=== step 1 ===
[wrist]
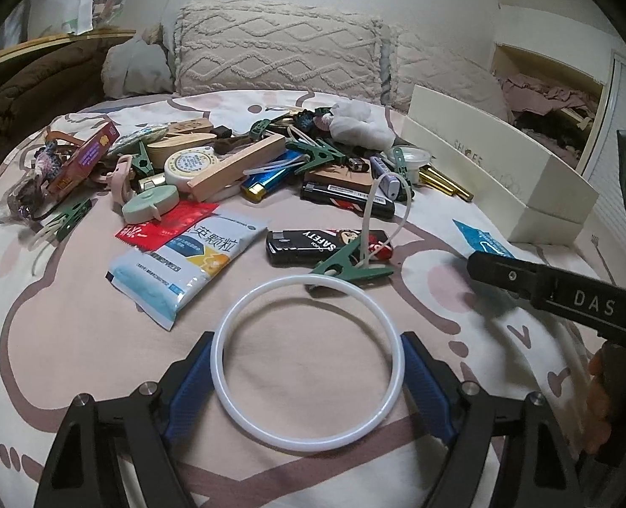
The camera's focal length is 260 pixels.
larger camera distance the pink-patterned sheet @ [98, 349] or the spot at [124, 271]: The spot at [124, 271]
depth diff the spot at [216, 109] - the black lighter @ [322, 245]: 23 centimeters
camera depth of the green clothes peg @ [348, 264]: 14 centimeters
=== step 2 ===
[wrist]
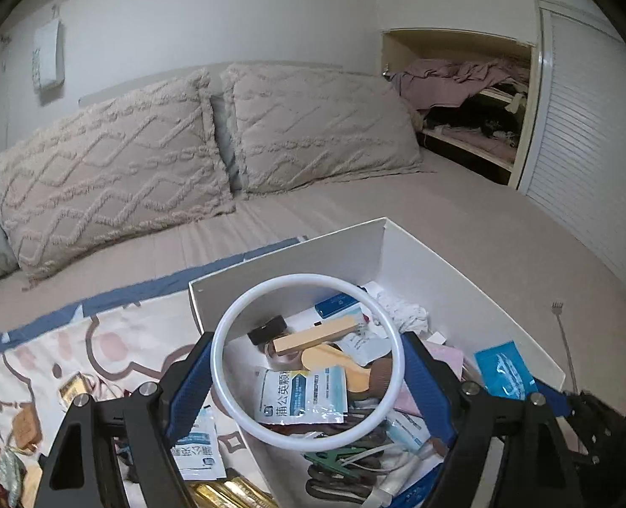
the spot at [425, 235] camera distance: 53 centimeters
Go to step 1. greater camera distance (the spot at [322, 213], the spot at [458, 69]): The spot at [458, 69]
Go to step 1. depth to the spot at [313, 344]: 12 centimeters
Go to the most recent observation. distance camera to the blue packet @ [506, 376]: 14 centimeters
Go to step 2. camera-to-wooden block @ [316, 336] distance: 28 centimeters
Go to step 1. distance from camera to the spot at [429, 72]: 70 centimeters
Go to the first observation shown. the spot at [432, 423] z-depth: 7 centimeters
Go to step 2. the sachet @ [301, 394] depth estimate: 22 centimeters
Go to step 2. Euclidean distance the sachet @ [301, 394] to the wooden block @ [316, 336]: 7 centimeters
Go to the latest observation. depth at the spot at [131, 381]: 24 centimeters
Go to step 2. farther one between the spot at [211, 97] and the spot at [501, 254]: The spot at [211, 97]
